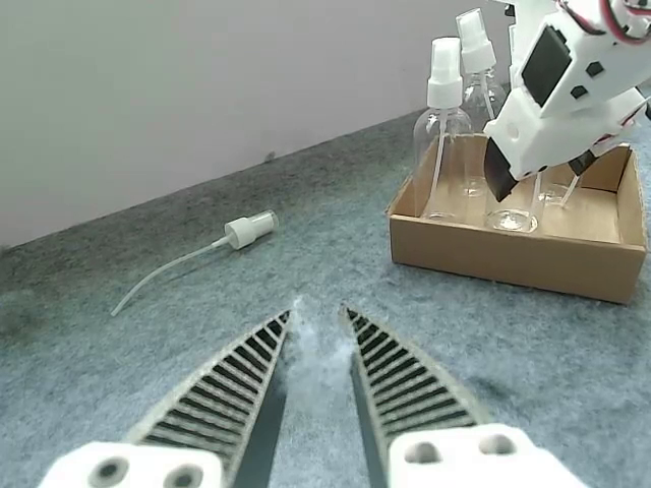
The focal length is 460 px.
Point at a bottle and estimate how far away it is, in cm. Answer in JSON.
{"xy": [441, 127], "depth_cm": 31.0}
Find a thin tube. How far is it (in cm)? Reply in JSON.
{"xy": [222, 241], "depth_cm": 37.1}
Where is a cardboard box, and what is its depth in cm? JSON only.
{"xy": [586, 249], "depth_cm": 27.0}
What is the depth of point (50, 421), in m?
0.257
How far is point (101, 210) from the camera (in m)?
0.444
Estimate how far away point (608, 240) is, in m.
0.333
